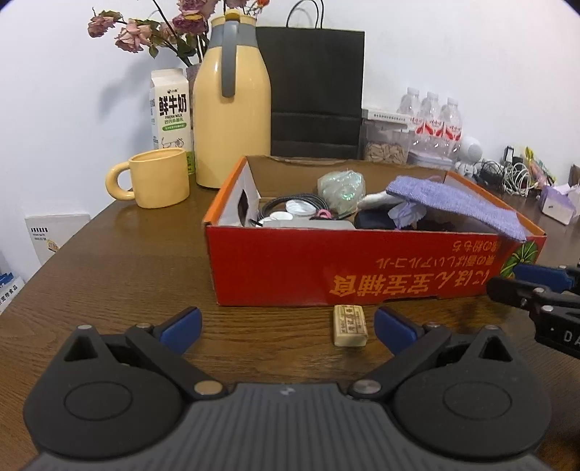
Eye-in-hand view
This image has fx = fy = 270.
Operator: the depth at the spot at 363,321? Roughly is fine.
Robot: Maybe 7 in.
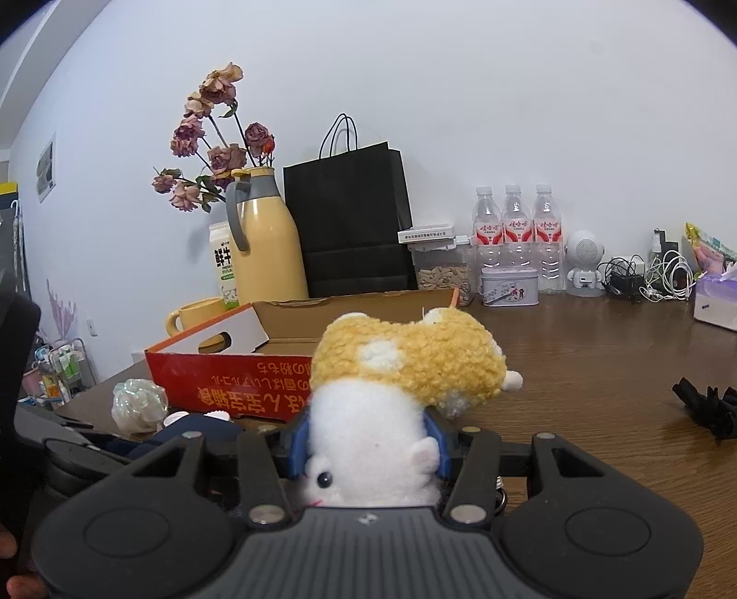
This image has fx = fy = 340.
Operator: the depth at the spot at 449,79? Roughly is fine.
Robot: Maybe 23 in.
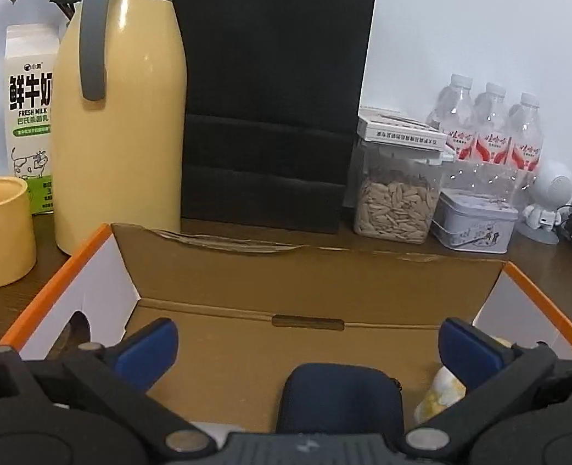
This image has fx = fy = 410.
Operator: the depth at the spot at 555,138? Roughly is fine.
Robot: Maybe 23 in.
